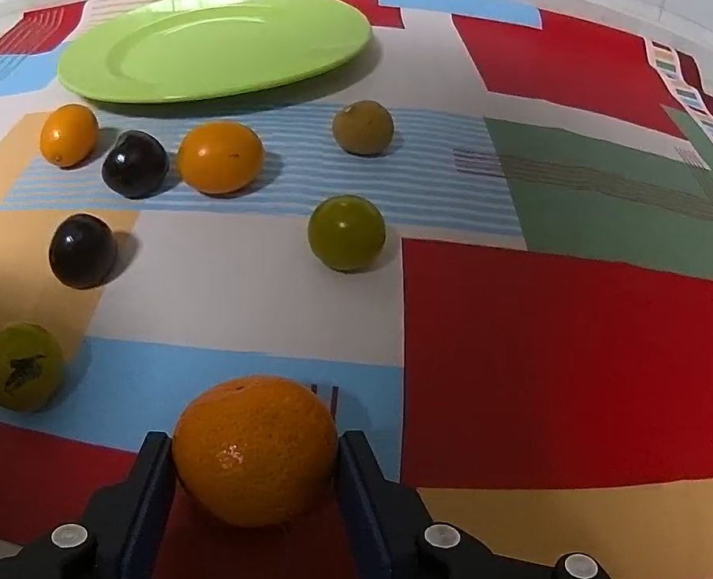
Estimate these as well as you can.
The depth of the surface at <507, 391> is 15.4 centimetres.
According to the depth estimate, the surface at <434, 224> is 20.2 centimetres from the camera.
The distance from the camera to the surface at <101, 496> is 7.7 centimetres.
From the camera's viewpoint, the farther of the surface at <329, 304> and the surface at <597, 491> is the surface at <329, 304>.
